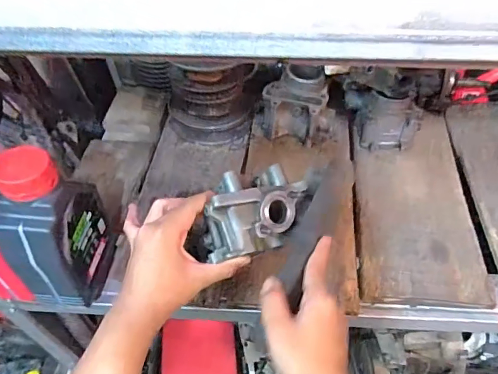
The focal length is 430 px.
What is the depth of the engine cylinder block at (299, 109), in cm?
73.1
